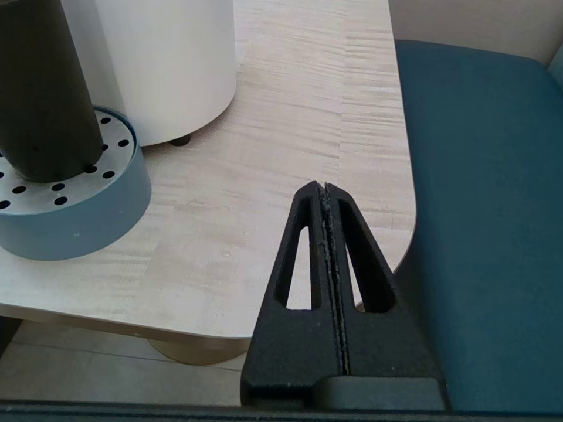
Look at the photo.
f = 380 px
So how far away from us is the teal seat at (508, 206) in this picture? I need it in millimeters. It's 726 millimeters away.
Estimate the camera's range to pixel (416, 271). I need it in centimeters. It's 63.8 centimeters away.
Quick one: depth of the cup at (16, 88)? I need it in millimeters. It's 203 millimeters away.
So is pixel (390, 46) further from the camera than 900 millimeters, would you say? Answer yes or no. No
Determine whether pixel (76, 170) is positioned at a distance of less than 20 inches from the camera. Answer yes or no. Yes
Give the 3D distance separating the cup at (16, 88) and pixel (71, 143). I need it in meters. Somewhere around 0.050 meters.
